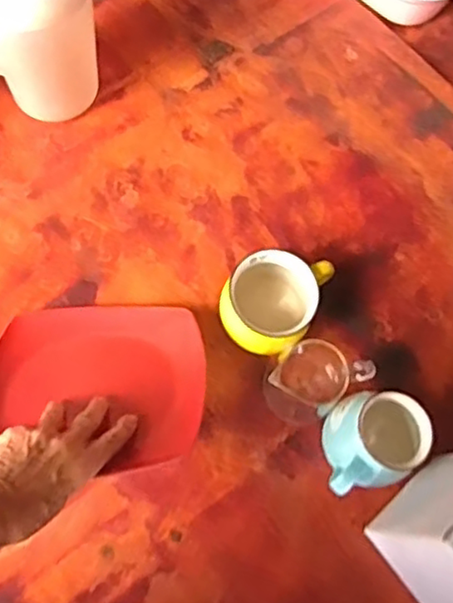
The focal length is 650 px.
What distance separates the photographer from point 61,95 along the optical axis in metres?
0.728

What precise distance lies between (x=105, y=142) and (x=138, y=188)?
76mm

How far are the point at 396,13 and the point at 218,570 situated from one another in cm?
72.4

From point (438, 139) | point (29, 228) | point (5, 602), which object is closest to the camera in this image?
point (5, 602)

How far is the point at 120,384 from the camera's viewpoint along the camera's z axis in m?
0.623

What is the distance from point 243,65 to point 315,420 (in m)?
0.455

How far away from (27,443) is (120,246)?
0.278 metres

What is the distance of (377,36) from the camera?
853mm

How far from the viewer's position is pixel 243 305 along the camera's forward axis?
2.358 feet

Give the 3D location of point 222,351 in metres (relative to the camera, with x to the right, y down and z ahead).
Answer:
(-0.005, 0.050, 0.700)

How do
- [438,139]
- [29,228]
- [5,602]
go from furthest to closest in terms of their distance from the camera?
[438,139], [29,228], [5,602]

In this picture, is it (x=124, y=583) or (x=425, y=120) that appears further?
(x=425, y=120)

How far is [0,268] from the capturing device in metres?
0.719

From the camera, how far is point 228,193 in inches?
30.14

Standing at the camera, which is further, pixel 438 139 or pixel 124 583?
pixel 438 139

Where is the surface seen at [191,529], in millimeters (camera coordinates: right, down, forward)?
(-34, 214, 659)

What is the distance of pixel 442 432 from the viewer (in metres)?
0.687

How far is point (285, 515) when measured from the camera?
668 millimetres

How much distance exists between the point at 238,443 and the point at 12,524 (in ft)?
0.851

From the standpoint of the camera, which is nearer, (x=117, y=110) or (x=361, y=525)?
(x=361, y=525)

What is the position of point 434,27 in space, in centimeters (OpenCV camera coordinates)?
(29.6, -38.9, 88.1)

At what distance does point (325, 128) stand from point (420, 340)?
283 mm

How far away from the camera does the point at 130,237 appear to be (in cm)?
73.9
